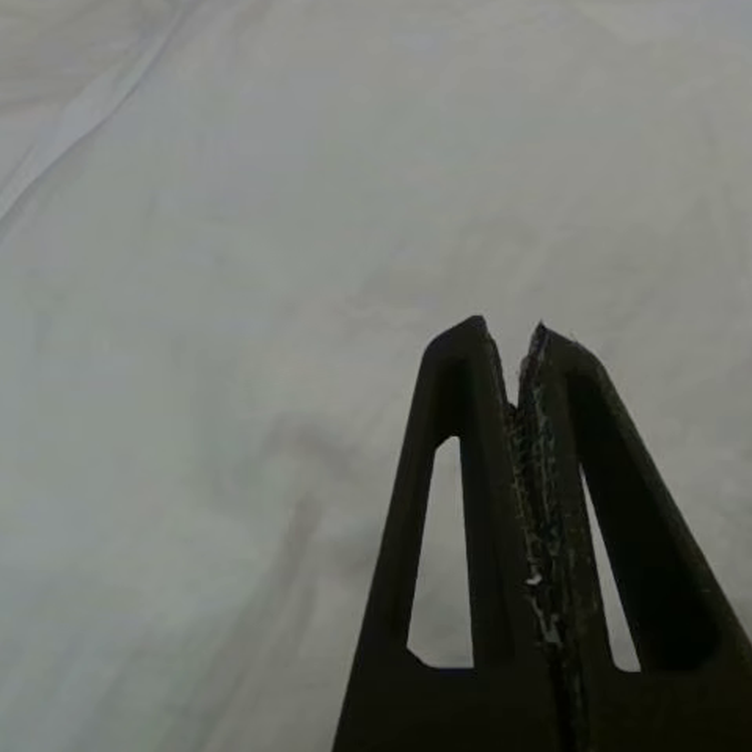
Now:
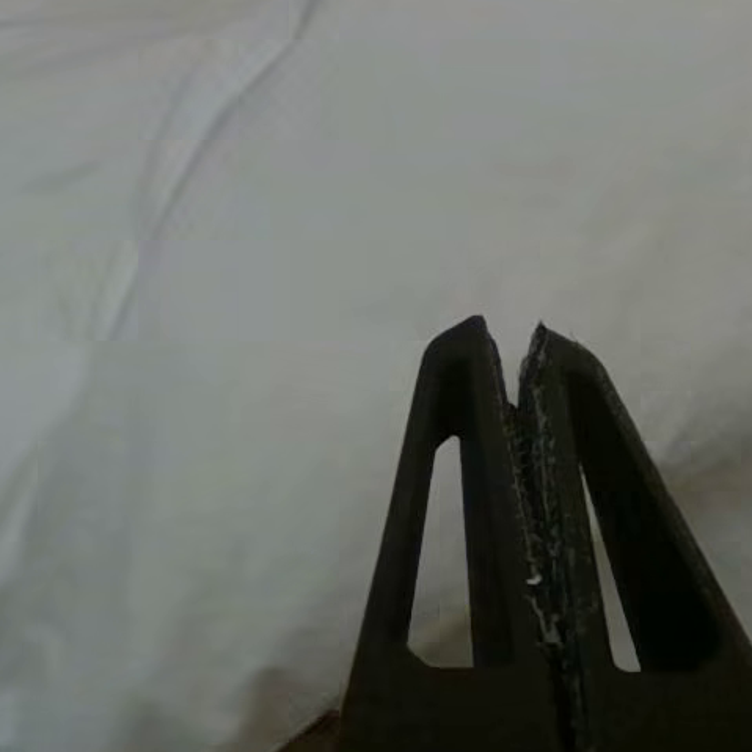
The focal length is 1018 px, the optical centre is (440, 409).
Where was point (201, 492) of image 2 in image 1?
out of view
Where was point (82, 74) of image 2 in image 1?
out of view
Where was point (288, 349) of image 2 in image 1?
[74, 577]
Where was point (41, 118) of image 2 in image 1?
out of view
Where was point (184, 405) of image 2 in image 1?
out of view
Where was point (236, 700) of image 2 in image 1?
out of view
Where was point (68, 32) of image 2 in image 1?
out of view
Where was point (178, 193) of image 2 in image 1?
out of view
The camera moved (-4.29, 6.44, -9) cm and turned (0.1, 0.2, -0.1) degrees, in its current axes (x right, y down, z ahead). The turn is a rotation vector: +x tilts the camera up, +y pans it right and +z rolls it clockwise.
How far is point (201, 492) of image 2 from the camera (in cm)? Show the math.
In image 1: out of view, so can't triangulate
Estimated depth ≈ 34.7 cm
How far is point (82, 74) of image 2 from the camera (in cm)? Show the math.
In image 1: out of view, so can't triangulate
Estimated depth ≈ 50.8 cm
